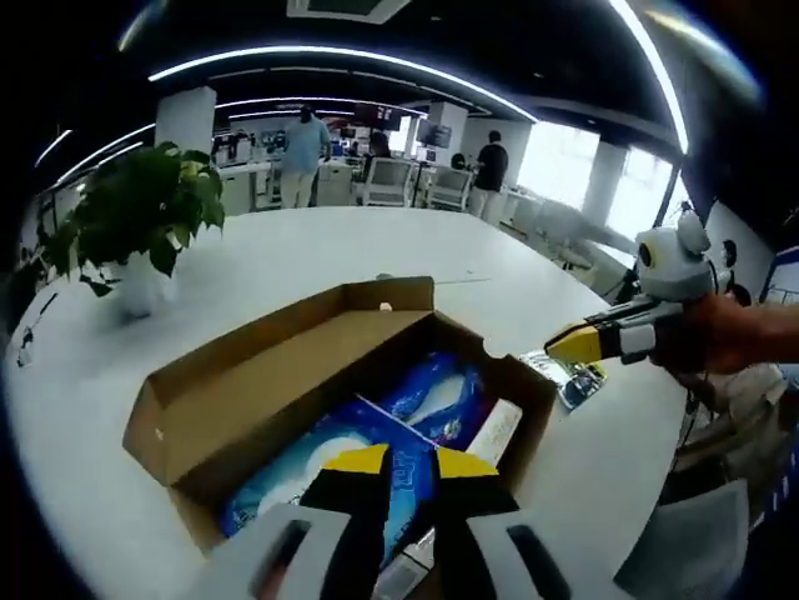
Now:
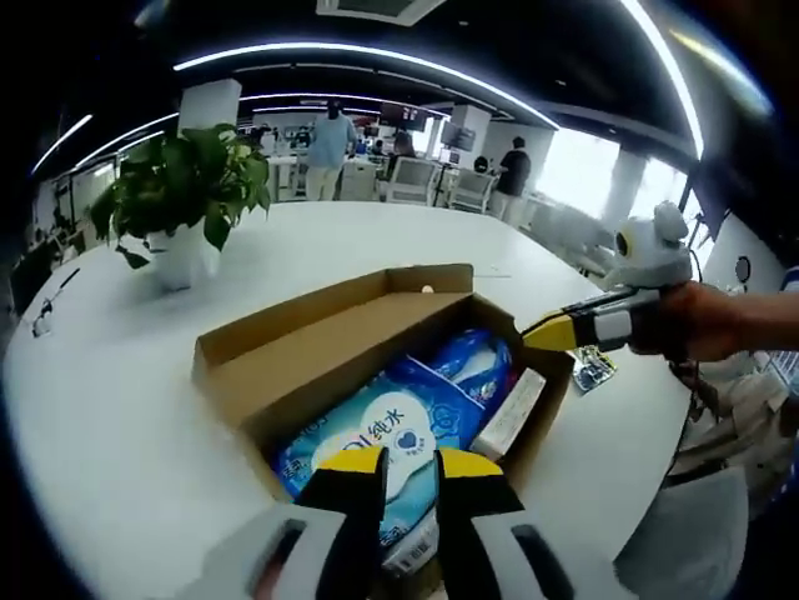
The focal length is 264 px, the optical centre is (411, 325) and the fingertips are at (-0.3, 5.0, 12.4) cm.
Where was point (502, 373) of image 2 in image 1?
[470, 406]
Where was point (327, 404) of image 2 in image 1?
[271, 451]
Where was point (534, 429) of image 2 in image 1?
[512, 467]
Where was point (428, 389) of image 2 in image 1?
[381, 432]
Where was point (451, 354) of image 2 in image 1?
[413, 383]
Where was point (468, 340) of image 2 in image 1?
[432, 366]
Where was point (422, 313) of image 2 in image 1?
[381, 335]
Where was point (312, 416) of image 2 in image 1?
[256, 465]
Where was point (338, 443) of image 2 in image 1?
[286, 491]
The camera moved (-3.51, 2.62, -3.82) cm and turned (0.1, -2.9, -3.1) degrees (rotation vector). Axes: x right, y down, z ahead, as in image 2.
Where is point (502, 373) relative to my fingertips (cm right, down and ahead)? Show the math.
Match in image 1: (470, 406)
Lens distortion: small
Without the rotation = (470, 406) rotated by (-0.1, 2.9, 3.1) degrees = (480, 411)
Shift in y = 411 - 373 = 38 px
Pixels from centre = 411 - 325 = 86 px
Depth = (focal length · move down - pixels from centre · move ahead) / shift = (264 · 2.62 - 86 · (-3.82)) / 38 = (691.68 - (-328.52)) / 38 = 1020.2 / 38 = 26.8 cm
Right of the camera ≈ 9.8 cm
Down from the camera ≈ 5.1 cm
From the fingertips = (right, down, depth) - fingertips = (9.8, 5.1, 26.8) - (-0.3, 5.0, 12.4) = (10.1, 0.1, 14.4) cm
Between the fingers? no
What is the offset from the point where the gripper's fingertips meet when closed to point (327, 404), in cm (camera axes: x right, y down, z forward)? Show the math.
Match in image 1: (271, 451)
Lens distortion: too large to triangulate
Depth ≈ 20.3 cm
Right of the camera ≈ -6.9 cm
Down from the camera ≈ 6.5 cm
From the fingertips = (right, down, depth) - fingertips = (-6.9, 6.5, 20.3) - (-0.3, 5.0, 12.4) = (-6.6, 1.5, 7.9) cm
Between the fingers? no
